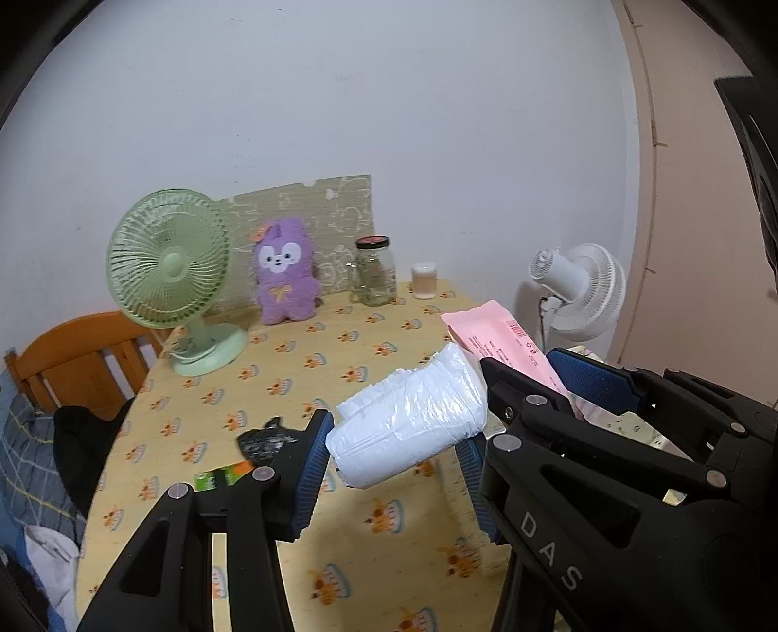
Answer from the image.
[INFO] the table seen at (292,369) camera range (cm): 45.7
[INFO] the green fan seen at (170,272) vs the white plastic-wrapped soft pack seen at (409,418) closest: white plastic-wrapped soft pack
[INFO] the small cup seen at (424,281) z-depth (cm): 63.7
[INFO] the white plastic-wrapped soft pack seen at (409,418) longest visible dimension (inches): 2.3
